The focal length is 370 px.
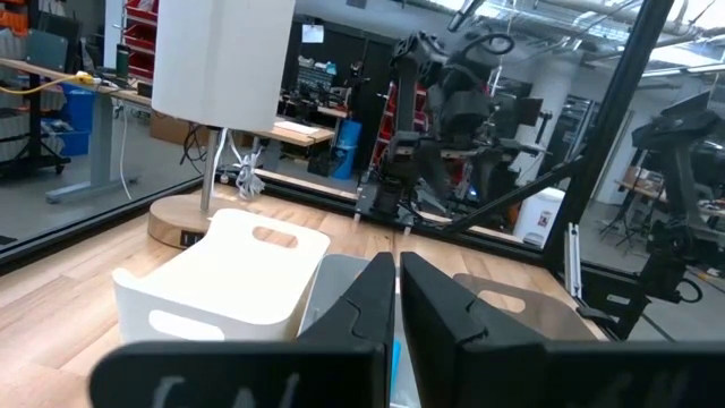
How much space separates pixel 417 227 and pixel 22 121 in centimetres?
253.7

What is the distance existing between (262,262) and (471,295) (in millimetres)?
367

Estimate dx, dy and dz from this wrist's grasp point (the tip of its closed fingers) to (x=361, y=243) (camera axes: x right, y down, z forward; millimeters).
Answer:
(-17, 45, 548)

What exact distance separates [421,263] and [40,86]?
8.532 feet

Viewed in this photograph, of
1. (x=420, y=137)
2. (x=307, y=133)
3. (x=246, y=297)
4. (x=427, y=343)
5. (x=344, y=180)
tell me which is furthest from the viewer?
(x=344, y=180)

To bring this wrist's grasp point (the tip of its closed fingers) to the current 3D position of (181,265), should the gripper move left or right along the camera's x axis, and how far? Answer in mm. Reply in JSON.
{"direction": "left", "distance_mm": 184}

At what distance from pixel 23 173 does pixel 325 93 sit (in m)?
2.30

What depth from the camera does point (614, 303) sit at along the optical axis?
0.76 meters

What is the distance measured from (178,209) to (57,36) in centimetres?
205.4

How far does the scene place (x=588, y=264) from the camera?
775 mm

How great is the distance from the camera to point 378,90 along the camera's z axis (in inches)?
137.89

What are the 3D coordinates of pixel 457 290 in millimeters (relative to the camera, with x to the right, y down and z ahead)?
(19, 18, 78)

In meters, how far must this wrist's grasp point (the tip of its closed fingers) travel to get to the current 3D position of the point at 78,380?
0.29

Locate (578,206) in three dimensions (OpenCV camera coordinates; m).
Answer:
(0.429, -0.001, 0.736)

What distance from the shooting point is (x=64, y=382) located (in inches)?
10.34

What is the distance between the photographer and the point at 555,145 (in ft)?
11.85

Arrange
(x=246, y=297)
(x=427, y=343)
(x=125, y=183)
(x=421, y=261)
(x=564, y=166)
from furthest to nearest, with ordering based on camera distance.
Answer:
1. (x=125, y=183)
2. (x=564, y=166)
3. (x=246, y=297)
4. (x=421, y=261)
5. (x=427, y=343)

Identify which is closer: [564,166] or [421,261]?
[421,261]

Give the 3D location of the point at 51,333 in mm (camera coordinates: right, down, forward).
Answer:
(-260, 105, 300)

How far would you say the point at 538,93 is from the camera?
403.1 cm

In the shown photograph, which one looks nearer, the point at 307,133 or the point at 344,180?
the point at 307,133

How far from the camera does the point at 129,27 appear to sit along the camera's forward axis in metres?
3.51

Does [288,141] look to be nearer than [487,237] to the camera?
No

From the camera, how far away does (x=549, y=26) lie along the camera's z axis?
398.6 centimetres

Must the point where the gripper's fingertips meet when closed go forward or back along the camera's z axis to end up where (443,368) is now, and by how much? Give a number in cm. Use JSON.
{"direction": "back", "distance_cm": 4.2}

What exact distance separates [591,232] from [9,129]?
4.35 meters

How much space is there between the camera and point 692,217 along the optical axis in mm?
728
